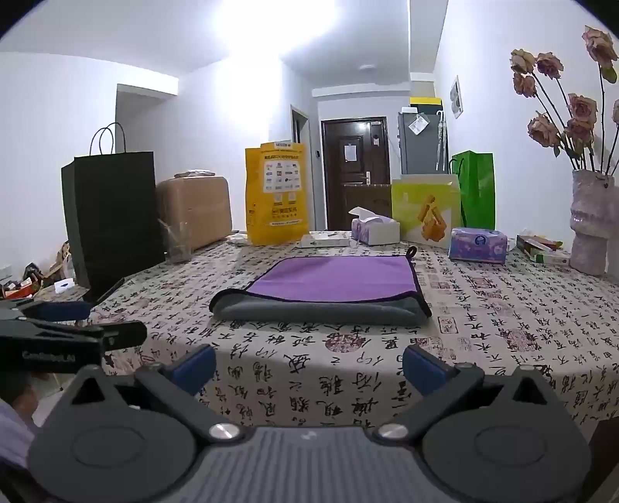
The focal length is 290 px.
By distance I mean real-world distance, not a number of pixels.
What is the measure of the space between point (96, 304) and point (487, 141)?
2.034m

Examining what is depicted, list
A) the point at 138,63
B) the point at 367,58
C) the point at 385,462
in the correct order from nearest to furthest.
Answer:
the point at 385,462 → the point at 138,63 → the point at 367,58

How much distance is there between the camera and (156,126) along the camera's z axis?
3.143 meters

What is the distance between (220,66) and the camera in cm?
270.3

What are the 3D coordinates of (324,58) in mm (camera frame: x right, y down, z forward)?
(167, -2956, 3028)

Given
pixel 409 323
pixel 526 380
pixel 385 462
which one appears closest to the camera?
pixel 385 462

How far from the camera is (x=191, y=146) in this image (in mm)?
3095

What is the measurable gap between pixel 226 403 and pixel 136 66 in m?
3.788

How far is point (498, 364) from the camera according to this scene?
0.230 metres

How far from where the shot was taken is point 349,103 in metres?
4.392

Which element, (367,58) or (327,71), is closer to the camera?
(367,58)

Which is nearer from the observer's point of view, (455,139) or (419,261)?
(419,261)

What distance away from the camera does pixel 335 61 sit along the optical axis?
312.0 centimetres

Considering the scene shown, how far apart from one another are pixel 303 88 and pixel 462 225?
4344mm

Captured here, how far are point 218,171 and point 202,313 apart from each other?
3158mm

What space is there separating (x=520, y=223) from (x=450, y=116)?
200.2 cm

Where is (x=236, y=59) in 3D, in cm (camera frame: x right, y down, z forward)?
(-90.4, -264.0, 263.6)

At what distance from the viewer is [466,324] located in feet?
1.031

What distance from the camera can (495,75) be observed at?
1.016 meters

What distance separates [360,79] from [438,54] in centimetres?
175.7

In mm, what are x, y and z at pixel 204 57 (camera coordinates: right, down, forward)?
(-1299, -2683, 2533)

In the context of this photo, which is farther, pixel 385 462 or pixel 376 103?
pixel 376 103

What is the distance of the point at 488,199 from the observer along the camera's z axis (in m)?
0.656
